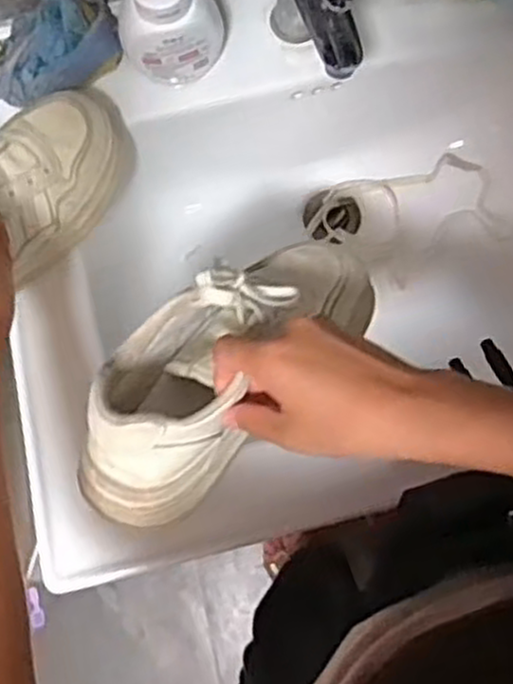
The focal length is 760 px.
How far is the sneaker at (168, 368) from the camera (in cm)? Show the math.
Edges: (338, 243), (86, 499)
True span across the view ≈ 23.0 cm
Span in the image = √((338 − 86)² + (499 − 243)²) = 359 px
Distance = focal length × true span ÷ span in the image = 760 × 23.0 ÷ 359 = 48.7 cm
